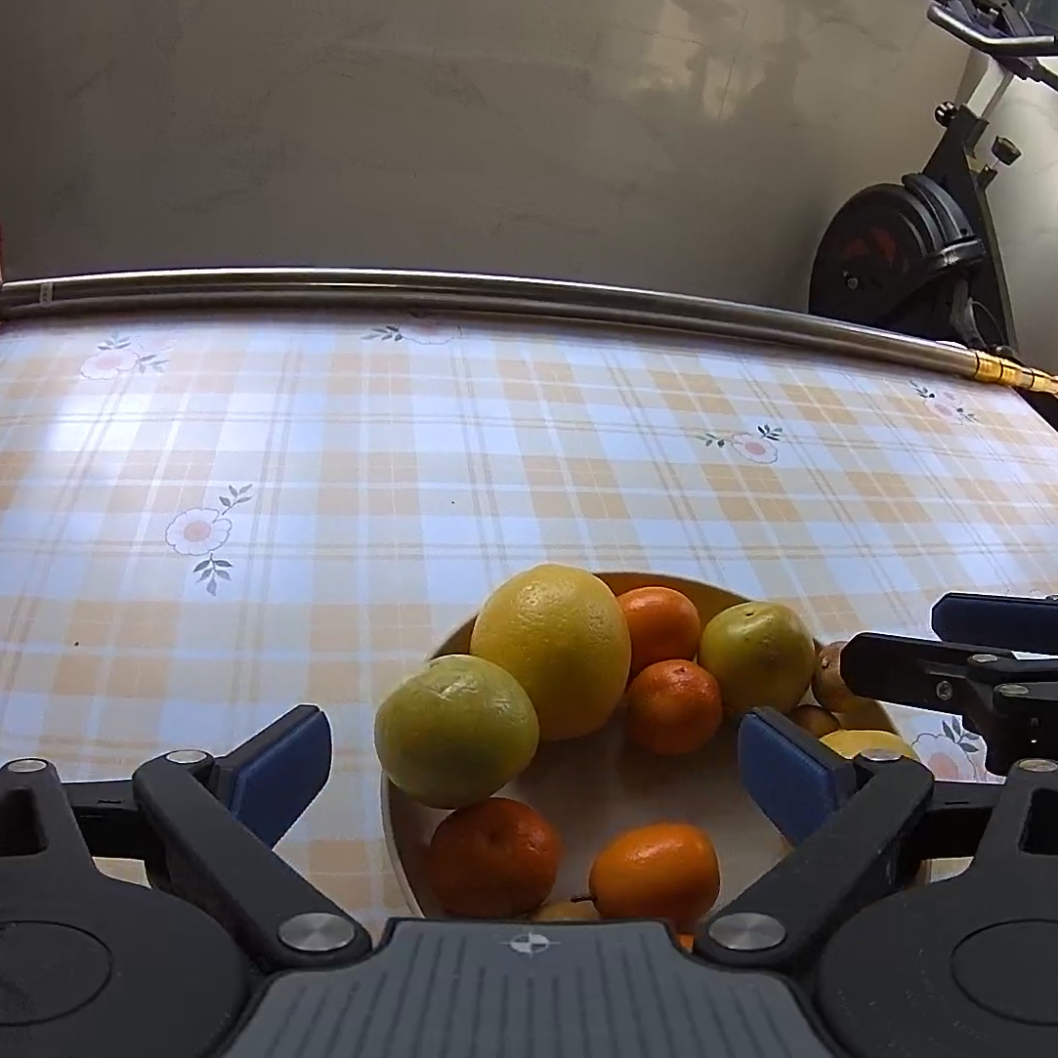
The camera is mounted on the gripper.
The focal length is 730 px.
- If a crop box centered on the yellow-green citrus at (455, 730) were slid until it was centered on the exercise bike at (927, 246), would it slide right or left?
= right
- Would moving the gripper leftward in the image take it from the long metal pole at (448, 290) toward the exercise bike at (927, 246)?
= no
- Assuming they are the same real size, which would fill less of this camera's frame, the big yellow grapefruit at (551, 652) or the exercise bike at (927, 246)?
= the exercise bike
- With scissors working down from the picture's top, which of the exercise bike at (927, 246) or the big yellow grapefruit at (551, 652) do they reach first?
= the exercise bike
